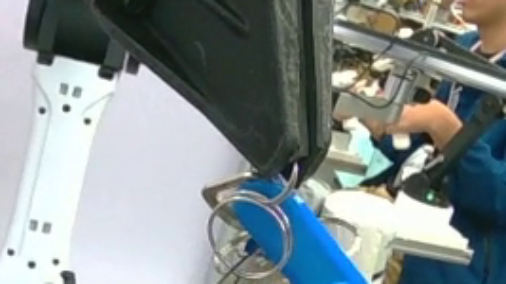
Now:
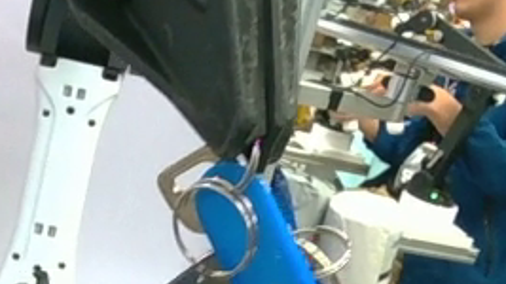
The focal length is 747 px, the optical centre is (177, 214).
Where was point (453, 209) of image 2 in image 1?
[449, 210]
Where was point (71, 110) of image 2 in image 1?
[67, 108]
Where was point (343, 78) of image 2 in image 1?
[338, 77]
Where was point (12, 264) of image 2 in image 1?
[7, 259]
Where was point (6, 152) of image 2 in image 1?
[4, 148]
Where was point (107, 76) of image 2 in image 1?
[103, 75]
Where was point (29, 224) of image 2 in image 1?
[24, 220]
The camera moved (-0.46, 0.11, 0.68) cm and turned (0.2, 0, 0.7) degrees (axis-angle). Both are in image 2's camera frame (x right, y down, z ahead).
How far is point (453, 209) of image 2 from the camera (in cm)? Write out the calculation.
Same point in image 1: (449, 210)
Lens distortion: small
Corrected for the turn = (449, 210) rotated by (-0.2, 0, -0.7) degrees = (449, 209)
Parallax in x = 449 - 453 = -4 px, too small to triangulate
Depth by eye ≈ 148.2 cm
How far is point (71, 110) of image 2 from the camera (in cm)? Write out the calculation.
Same point in image 1: (67, 108)
Lens distortion: small
Corrected for the turn = (67, 108) rotated by (-0.2, 0, -0.7) degrees = (66, 112)
Parallax in x = 66 - 71 = -5 px, too small to triangulate
Depth by eye ≈ 54.2 cm
